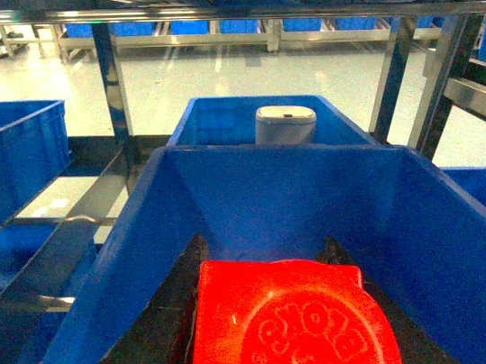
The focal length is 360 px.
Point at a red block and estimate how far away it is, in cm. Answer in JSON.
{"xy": [290, 319], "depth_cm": 6.3}
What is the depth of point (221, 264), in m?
0.070
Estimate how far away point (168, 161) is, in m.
0.491
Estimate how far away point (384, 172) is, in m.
0.503
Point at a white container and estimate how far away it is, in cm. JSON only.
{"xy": [286, 124], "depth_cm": 77.6}
